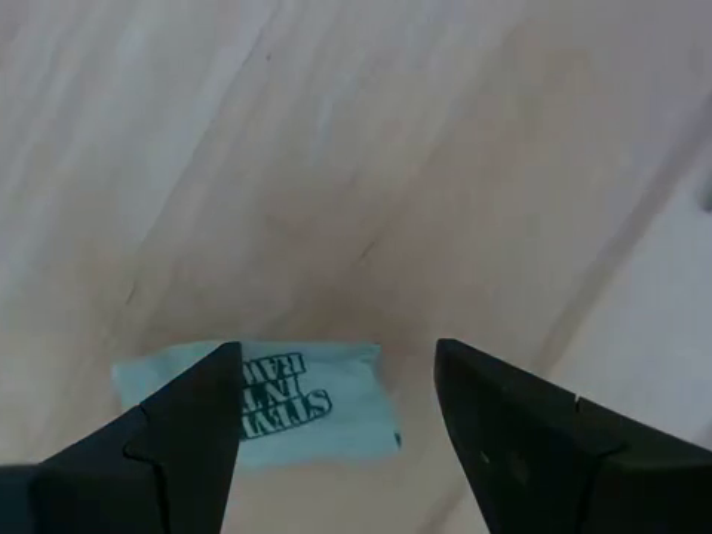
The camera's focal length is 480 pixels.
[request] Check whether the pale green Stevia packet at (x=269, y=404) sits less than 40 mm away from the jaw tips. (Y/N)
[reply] Y
